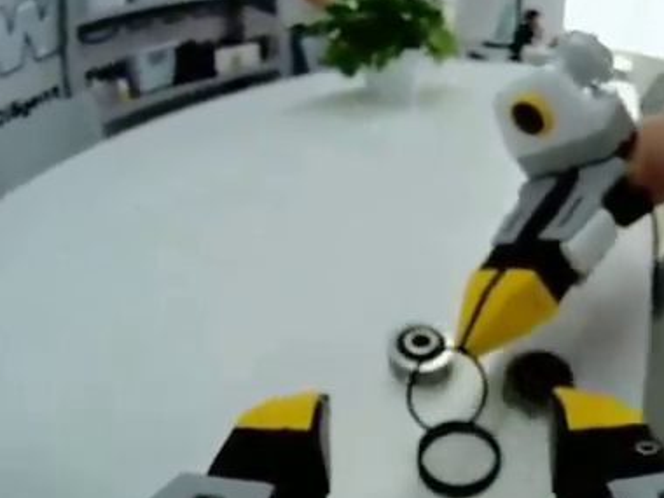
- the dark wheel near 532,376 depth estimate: 18.4 cm.
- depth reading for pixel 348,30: 74.4 cm.
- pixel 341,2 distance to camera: 77.3 cm.
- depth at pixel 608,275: 26.3 cm.
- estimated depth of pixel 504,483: 15.3 cm.
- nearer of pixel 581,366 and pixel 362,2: Pixel 581,366.
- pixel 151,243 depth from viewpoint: 40.3 cm.
